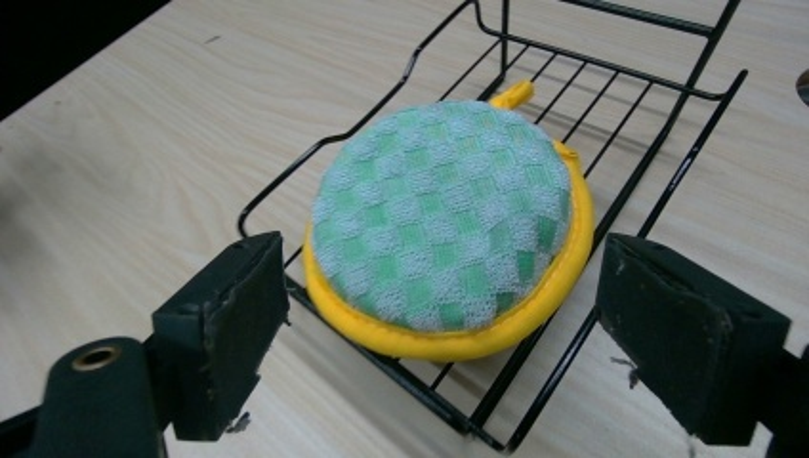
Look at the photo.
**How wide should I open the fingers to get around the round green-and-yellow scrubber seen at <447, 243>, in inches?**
5 in

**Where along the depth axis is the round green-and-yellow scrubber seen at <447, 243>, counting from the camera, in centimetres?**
15 cm

